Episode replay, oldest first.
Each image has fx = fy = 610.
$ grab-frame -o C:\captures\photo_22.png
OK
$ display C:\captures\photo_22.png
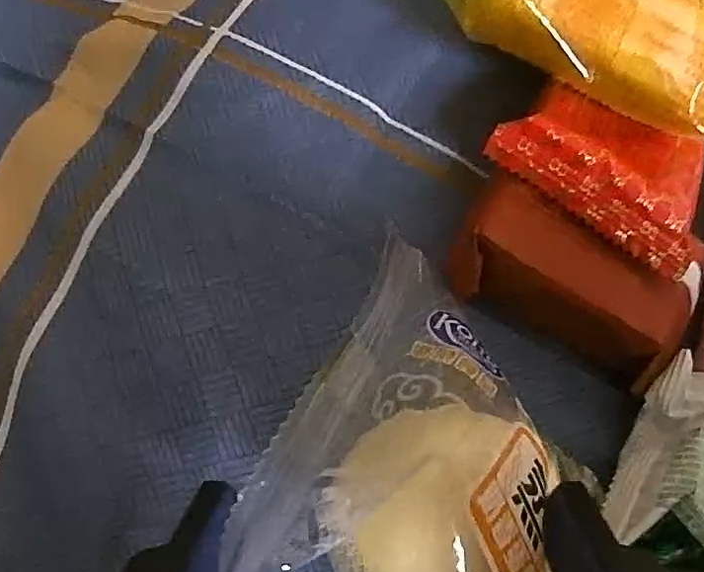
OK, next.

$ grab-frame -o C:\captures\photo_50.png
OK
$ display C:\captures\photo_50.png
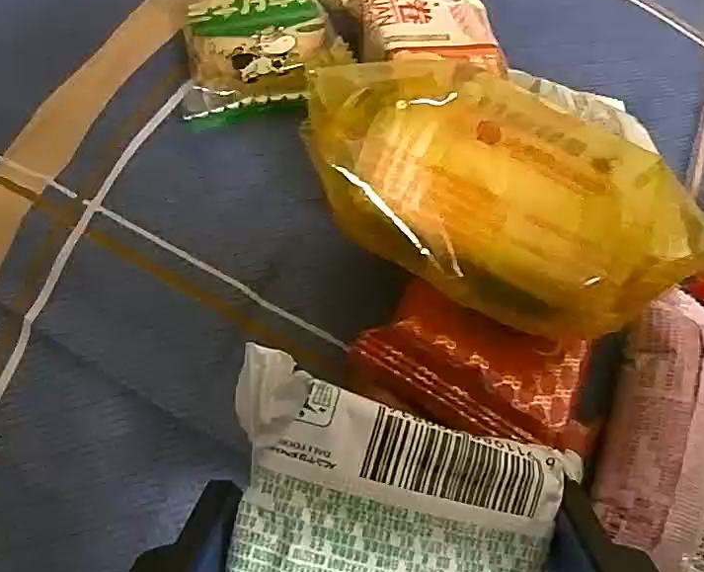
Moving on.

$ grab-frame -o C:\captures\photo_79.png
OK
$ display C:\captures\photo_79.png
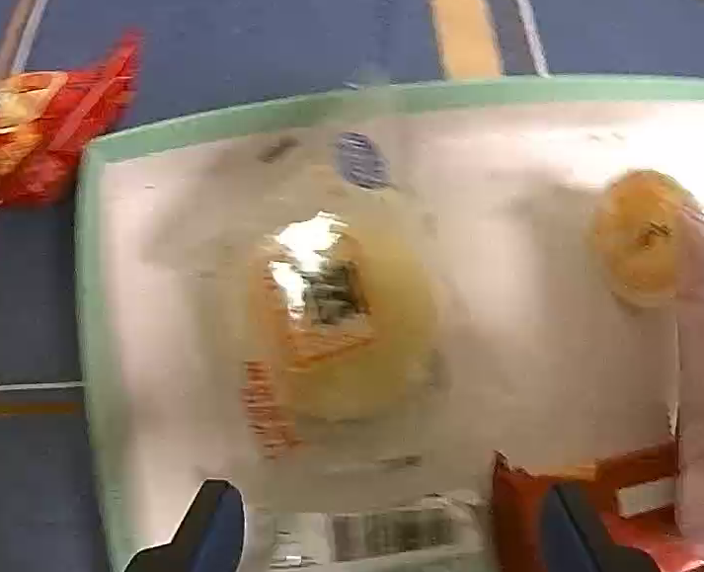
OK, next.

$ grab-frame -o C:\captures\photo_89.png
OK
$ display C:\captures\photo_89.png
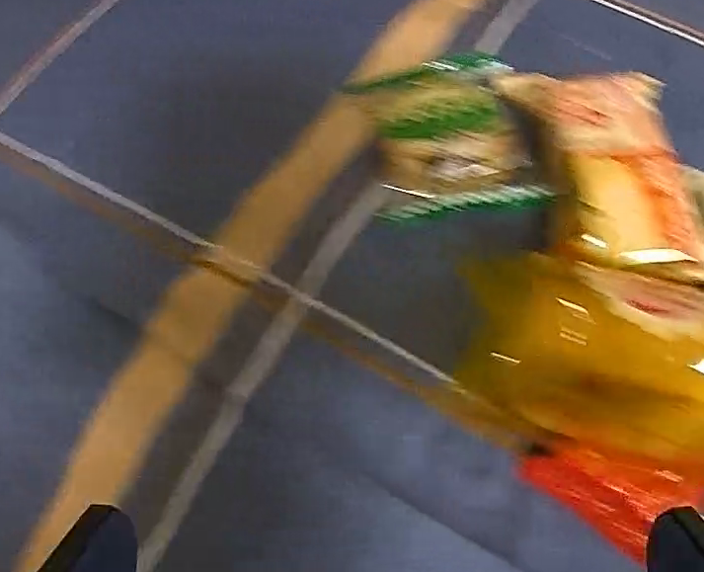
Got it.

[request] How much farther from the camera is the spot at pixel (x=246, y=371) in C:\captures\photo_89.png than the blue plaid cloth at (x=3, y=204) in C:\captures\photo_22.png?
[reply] 3.8 cm
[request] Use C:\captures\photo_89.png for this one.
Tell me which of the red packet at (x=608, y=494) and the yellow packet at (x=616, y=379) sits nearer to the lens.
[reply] the yellow packet
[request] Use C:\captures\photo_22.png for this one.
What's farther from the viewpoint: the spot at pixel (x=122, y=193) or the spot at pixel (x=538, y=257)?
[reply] the spot at pixel (x=122, y=193)
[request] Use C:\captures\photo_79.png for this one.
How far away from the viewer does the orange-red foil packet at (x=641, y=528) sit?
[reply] 14.4 cm
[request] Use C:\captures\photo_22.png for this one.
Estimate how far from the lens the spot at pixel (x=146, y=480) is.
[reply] 14.4 cm
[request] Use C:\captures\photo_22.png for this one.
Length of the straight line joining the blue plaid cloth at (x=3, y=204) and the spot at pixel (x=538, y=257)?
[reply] 15.6 cm
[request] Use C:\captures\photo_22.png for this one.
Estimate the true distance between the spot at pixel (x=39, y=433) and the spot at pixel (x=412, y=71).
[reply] 15.4 cm
